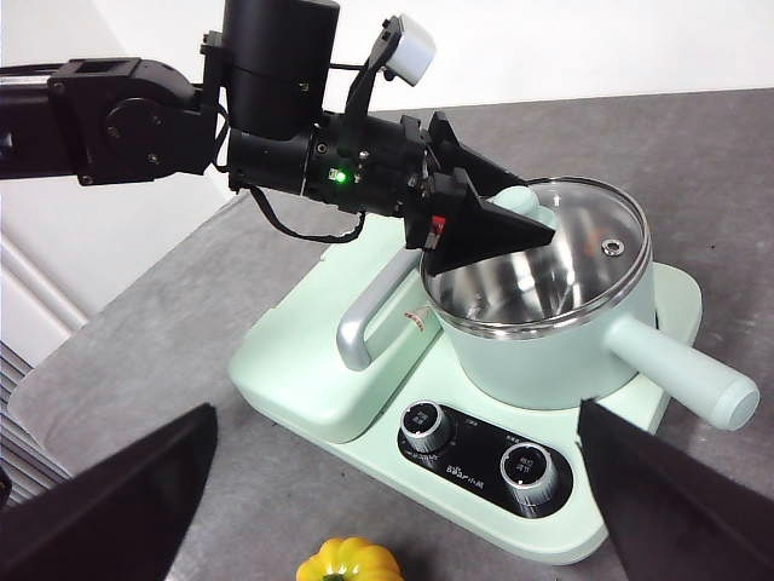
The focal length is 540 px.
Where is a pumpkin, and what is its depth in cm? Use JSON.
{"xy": [345, 559], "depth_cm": 36.9}
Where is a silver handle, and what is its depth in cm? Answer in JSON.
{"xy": [351, 333], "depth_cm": 42.6}
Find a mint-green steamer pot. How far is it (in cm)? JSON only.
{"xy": [549, 326], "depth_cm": 33.3}
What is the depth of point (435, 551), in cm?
40.2
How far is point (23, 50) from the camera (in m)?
1.18
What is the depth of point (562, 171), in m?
0.69
